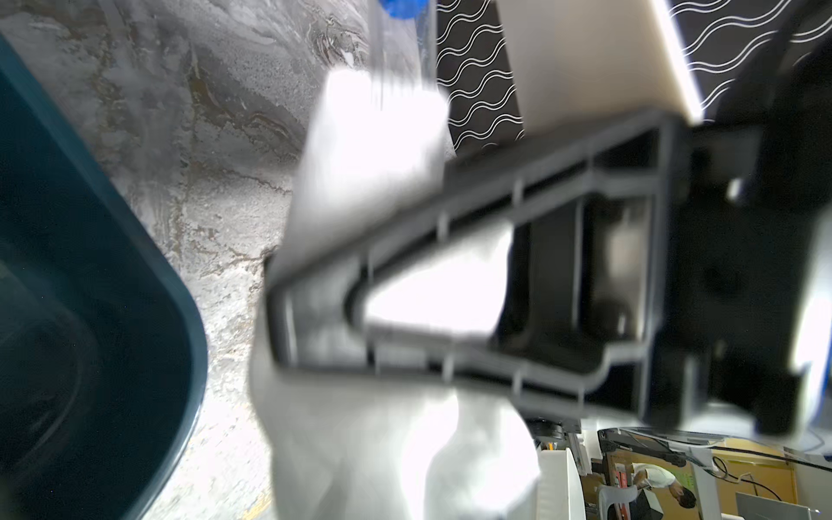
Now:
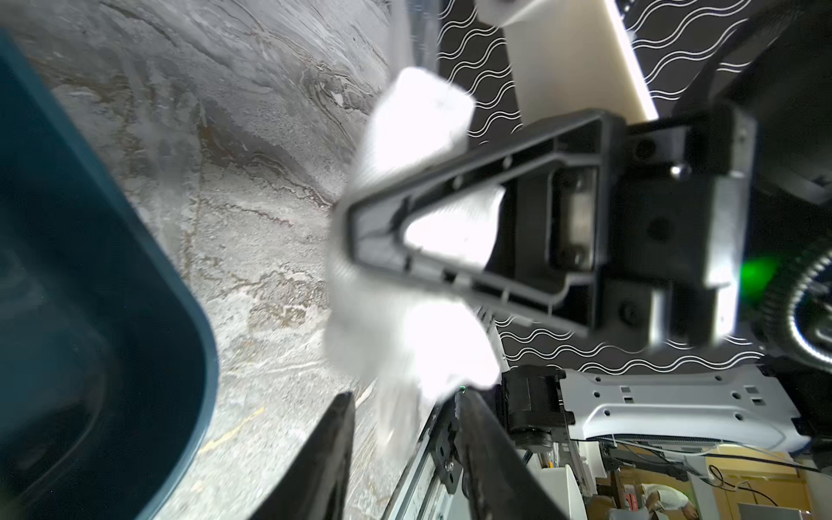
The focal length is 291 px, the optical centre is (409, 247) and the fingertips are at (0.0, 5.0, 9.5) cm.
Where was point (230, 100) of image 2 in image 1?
[227, 49]
